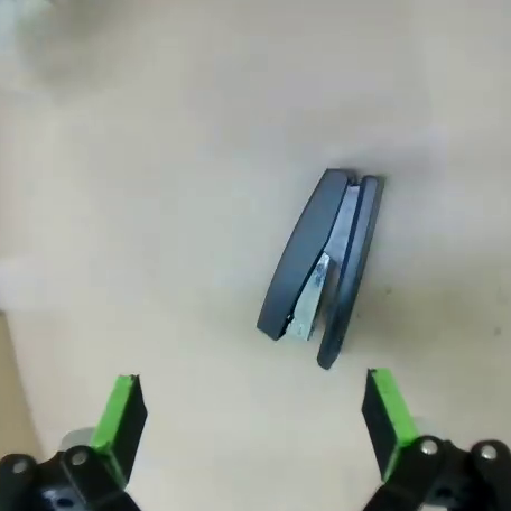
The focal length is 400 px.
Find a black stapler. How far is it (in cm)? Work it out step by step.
Pixel: (325, 252)
Endpoints: (284, 251), (361, 275)
Apparent span = √((361 - 284)² + (275 - 251)²) = 81 px
True span ≈ 4.8 cm
Distance from the camera = focal length · true span / apparent span = 400 · 4.8 / 81 = 23.7 cm
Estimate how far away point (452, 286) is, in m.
0.23
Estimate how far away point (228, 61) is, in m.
0.26
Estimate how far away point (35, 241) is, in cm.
36.9
